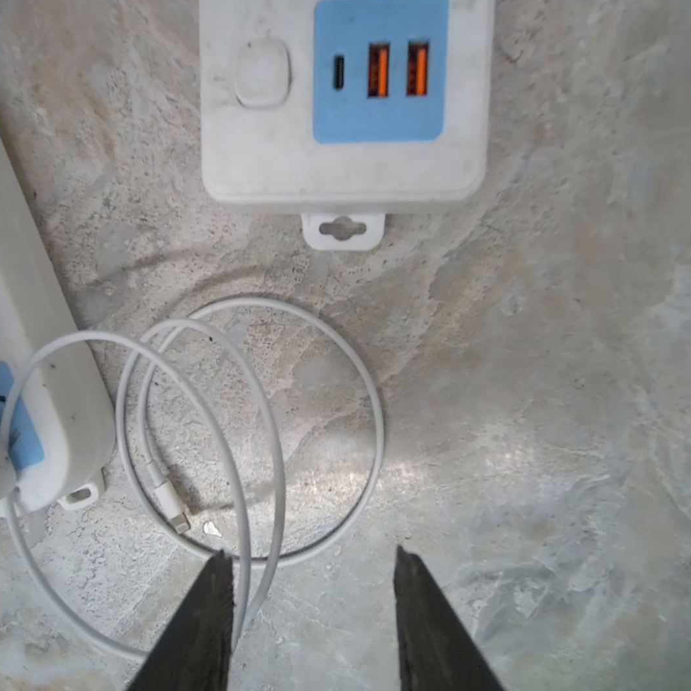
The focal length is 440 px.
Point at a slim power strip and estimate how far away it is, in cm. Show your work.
Location: (346, 52)
Endpoints: (201, 80), (490, 80)
Size in pixels = 490 - 201 = 289 px
True size ≈ 7.8 cm
Distance from the camera = focal length × true size / size in pixels = 440 × 7.8 / 289 = 11.9 cm
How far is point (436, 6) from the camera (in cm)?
11.2
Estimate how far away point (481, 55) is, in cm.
11.2
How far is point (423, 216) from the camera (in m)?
0.149
